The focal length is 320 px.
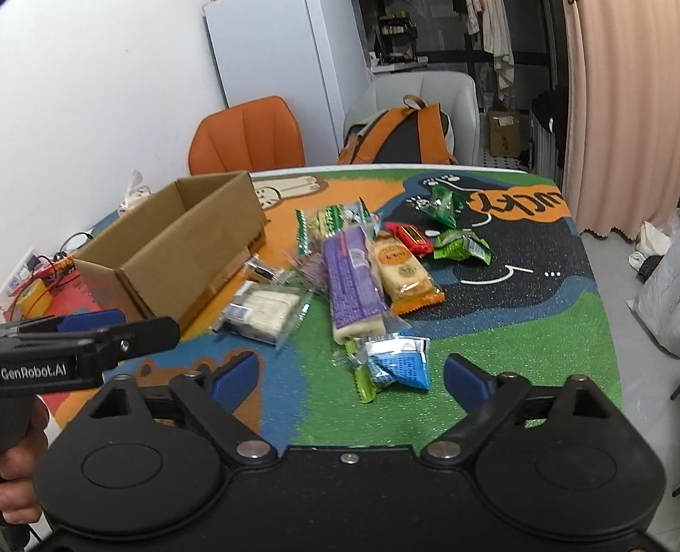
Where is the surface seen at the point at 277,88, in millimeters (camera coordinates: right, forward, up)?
(-257, 1143, 756)

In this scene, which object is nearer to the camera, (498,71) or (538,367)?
(538,367)

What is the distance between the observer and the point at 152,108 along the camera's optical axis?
94.6cm

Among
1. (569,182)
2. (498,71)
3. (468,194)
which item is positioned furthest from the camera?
(498,71)

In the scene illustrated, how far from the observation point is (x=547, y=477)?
0.132 feet

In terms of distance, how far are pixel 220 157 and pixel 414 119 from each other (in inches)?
31.34

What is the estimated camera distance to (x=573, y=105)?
1053 millimetres

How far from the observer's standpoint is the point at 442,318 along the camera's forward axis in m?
0.259

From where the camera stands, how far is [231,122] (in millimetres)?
1175

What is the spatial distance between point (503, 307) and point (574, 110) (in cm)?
147.2

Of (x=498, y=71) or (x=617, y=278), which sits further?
(x=498, y=71)

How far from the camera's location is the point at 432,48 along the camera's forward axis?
251.9cm

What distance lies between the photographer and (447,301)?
0.900 ft

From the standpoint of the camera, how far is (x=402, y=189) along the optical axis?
484 millimetres

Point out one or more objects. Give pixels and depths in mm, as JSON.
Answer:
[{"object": "snacks", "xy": [353, 274], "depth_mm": 264}, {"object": "worktop", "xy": [536, 339], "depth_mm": 218}]

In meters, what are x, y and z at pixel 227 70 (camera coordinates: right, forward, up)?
(-0.492, 1.140, 0.888)

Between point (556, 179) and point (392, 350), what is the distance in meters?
1.798

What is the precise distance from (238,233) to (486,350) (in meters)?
0.286
